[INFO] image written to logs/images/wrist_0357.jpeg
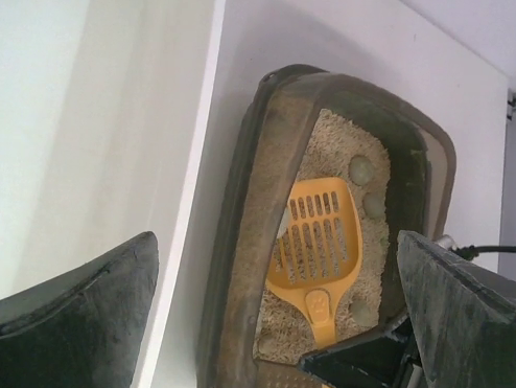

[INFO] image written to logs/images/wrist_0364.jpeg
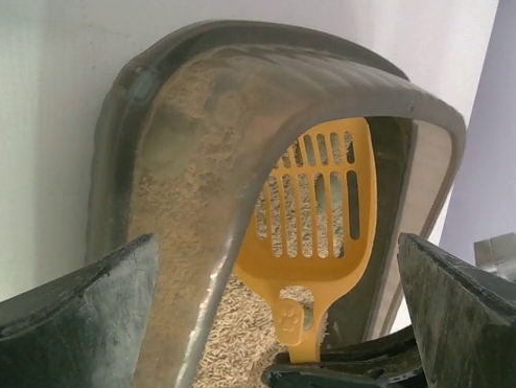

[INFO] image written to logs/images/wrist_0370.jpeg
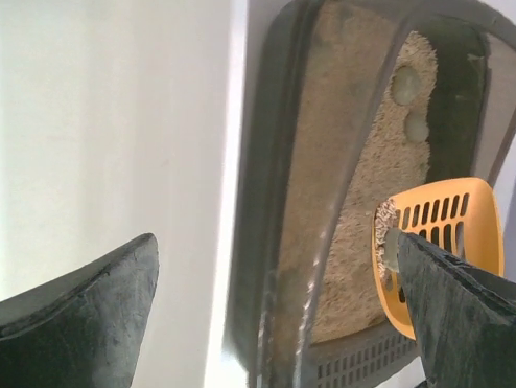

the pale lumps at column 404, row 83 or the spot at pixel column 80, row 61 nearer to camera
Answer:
The spot at pixel column 80, row 61 is closer.
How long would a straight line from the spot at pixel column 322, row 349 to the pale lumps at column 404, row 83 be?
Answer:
Just about 25.0 cm.
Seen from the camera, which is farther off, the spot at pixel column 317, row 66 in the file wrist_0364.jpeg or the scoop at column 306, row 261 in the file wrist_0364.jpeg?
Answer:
The scoop at column 306, row 261 in the file wrist_0364.jpeg is farther.
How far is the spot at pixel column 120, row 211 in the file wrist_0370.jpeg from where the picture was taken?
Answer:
Depth: 25.7 cm.
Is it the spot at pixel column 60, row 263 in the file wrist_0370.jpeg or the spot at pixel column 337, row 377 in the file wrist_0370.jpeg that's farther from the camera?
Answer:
The spot at pixel column 337, row 377 in the file wrist_0370.jpeg is deeper.
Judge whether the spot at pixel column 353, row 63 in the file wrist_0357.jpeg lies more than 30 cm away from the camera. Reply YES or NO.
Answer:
YES
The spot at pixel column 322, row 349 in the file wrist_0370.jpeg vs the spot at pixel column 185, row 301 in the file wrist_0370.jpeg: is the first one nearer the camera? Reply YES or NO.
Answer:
NO
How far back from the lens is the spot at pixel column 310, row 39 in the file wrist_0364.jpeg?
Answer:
20.1 cm or so.
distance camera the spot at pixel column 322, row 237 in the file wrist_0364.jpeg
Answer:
About 25.7 cm.
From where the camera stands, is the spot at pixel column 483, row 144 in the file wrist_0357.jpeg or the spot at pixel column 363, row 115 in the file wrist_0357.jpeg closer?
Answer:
The spot at pixel column 363, row 115 in the file wrist_0357.jpeg is closer to the camera.
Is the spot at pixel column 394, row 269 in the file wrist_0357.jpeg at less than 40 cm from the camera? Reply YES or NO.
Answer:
NO
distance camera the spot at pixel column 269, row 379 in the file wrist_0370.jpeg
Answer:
28.6 cm, roughly.
